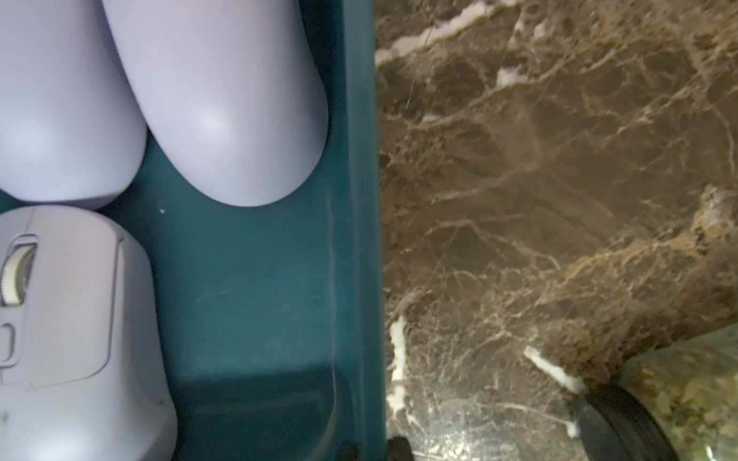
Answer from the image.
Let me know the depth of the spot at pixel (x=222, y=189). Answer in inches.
5 inches
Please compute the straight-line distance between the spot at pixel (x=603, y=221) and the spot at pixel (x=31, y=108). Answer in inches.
8 inches
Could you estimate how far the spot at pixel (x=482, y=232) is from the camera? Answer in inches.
6 inches
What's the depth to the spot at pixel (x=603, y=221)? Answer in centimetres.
14 centimetres
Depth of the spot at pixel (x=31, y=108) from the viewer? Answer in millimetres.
110 millimetres
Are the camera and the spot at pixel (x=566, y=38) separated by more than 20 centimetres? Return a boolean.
false
